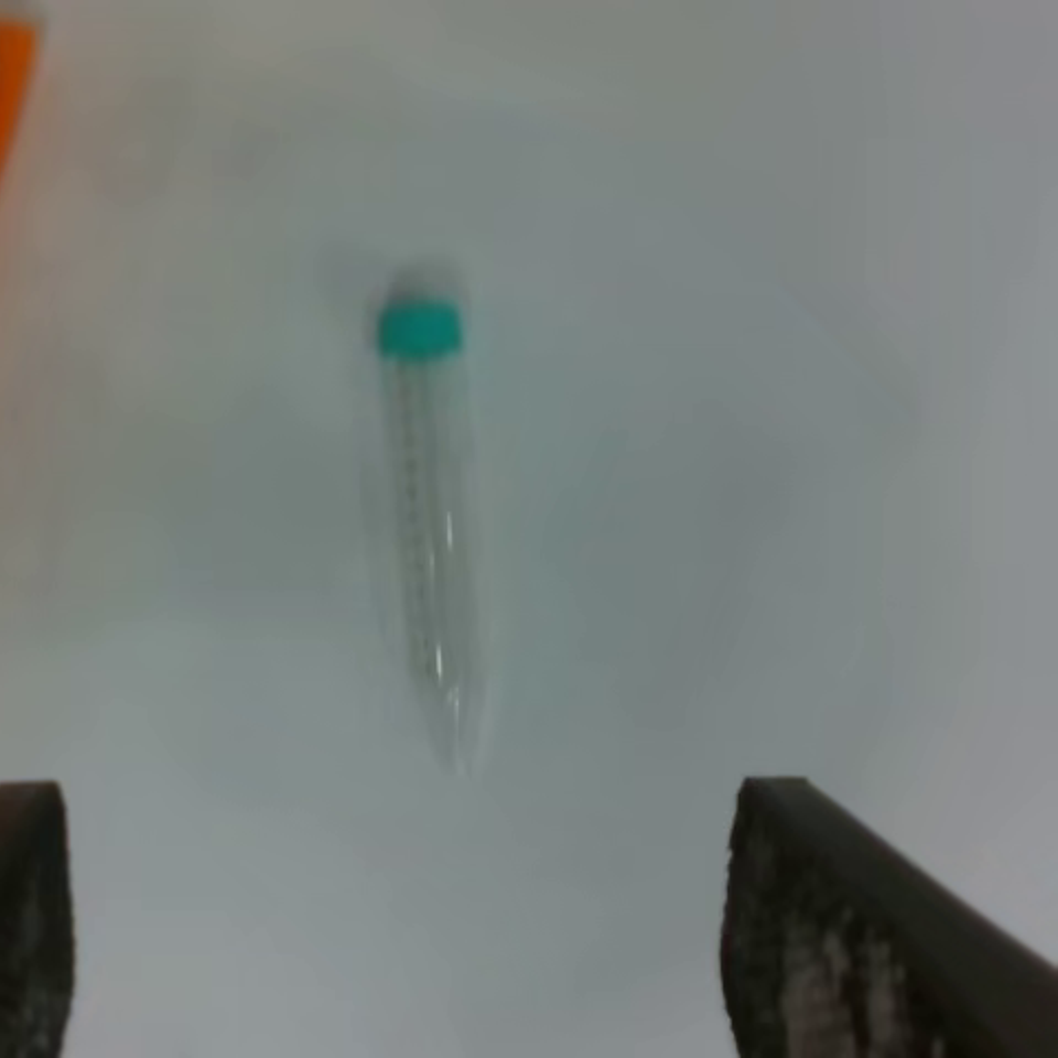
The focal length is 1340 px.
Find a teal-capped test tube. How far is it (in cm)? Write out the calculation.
Location: (419, 320)
Edges: (417, 282), (449, 759)
Size in the image = √((449 − 417)² + (759 − 282)²) = 478 px
Real size ≈ 12.1 cm
Depth = focal length × real size / size in the image = 1340 × 12.1 / 478 = 33.9 cm
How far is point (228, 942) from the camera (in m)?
0.322
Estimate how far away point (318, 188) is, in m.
0.353
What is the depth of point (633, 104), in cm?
35.1
